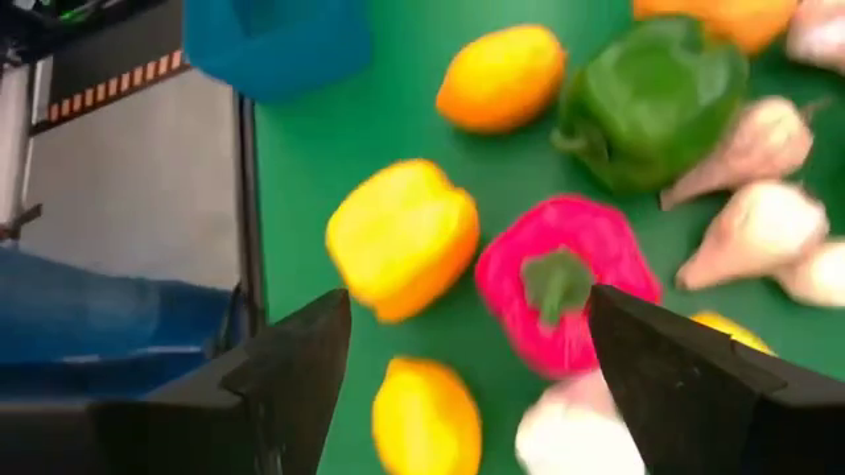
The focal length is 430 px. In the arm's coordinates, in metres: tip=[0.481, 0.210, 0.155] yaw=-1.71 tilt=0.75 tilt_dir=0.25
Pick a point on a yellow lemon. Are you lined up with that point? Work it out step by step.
Yellow lemon: at (425, 421)
Spot straight below the gripper: (511, 338)
Offset right in the image ≈ -0.045 m
Offset up in the image ≈ -0.036 m
Image right, in the arm's axes = (cos(yaw), sin(yaw)) = (cos(-1.71), sin(-1.71)) = (-0.139, -0.990)
Image up, in the arm's axes = (-sin(yaw), cos(yaw)) = (0.990, -0.139)
Move = offset right × image right + offset up × image up = -0.045 × (-0.139, -0.990) + (-0.036) × (0.990, -0.139) = (-0.029, 0.050) m
Target = tip + move = (0.481, 0.210) + (-0.029, 0.050) = (0.452, 0.260) m
Length of the move = √((-0.029)² + 0.050²) = 0.058 m
Lined up (within 0.02 m)? 0.058 ≥ 0.02, so no
